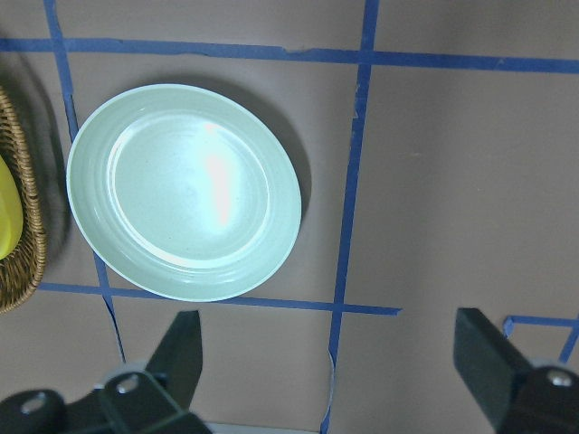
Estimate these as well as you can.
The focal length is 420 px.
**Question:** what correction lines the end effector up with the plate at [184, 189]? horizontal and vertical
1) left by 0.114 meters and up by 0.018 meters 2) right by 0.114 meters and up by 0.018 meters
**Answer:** 1

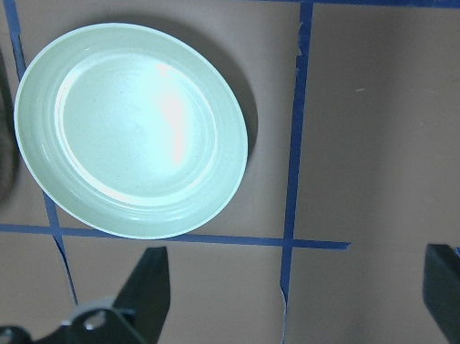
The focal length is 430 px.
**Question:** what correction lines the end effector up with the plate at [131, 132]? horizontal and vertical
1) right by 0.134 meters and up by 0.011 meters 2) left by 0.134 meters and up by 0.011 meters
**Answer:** 2

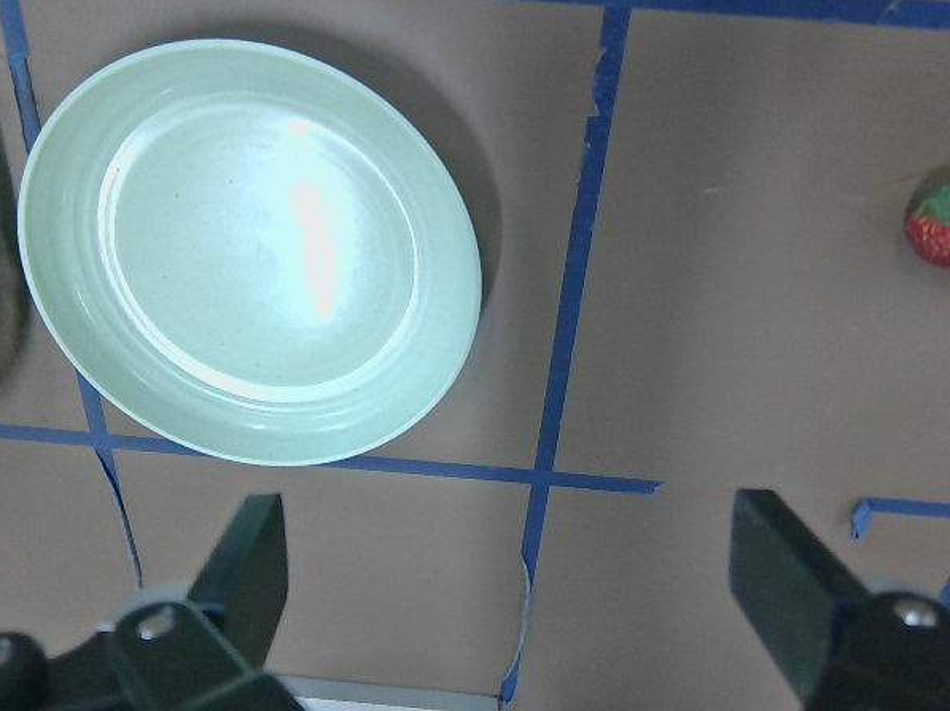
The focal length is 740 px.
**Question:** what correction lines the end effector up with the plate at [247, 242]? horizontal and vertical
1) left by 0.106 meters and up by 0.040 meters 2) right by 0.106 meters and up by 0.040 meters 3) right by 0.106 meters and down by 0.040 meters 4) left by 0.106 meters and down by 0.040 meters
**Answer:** 1

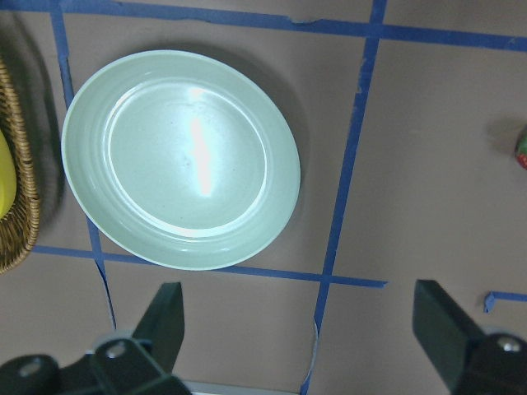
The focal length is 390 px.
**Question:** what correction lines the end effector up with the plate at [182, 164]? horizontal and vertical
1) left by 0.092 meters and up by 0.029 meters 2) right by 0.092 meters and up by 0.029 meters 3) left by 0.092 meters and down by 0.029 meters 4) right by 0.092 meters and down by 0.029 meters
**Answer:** 1

